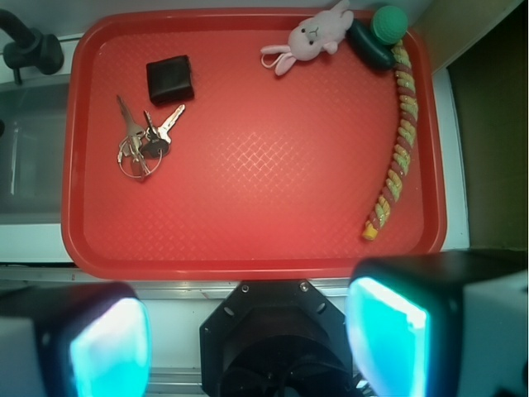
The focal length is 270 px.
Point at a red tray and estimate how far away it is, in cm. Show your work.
Position in the image: (247, 240)
Edges: (65, 146), (438, 142)
Size in the image = √((438 − 65)² + (146 − 142)²) = 373 px
Real size ≈ 41.1 cm
Distance = focal length × real size / size in the image = 270 × 41.1 / 373 = 29.8 cm
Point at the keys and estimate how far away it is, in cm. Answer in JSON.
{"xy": [154, 149], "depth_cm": 29.8}
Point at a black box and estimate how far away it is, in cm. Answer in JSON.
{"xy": [170, 79], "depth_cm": 28.4}
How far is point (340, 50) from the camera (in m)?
0.315
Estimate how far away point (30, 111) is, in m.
0.303
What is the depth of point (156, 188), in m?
0.296
